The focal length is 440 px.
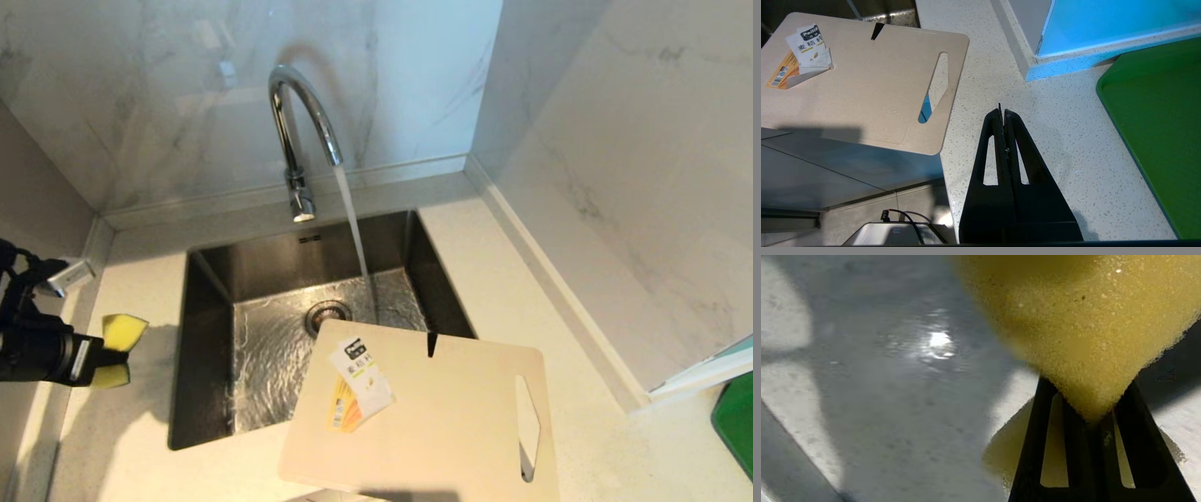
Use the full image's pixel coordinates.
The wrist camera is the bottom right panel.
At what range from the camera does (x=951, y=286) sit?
8.66 inches

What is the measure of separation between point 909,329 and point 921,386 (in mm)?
31

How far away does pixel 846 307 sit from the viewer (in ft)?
0.730

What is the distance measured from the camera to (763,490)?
0.695 feet

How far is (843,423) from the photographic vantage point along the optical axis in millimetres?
241

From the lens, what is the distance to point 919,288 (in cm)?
22.0

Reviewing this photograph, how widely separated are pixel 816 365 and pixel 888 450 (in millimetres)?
57

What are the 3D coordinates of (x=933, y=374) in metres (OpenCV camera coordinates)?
(-0.024, -0.002, 0.234)

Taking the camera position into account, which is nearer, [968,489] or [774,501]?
[774,501]

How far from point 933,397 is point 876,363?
0.033 m

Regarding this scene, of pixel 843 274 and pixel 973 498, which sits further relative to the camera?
pixel 973 498

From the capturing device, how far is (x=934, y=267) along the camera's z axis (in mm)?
217

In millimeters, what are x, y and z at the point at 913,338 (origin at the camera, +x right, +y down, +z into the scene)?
(-33, -20, 227)

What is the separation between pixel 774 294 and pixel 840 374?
0.154ft

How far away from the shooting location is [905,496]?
0.257m

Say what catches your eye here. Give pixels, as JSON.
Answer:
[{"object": "yellow sponge", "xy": [1101, 285]}]

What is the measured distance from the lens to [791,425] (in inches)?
9.50
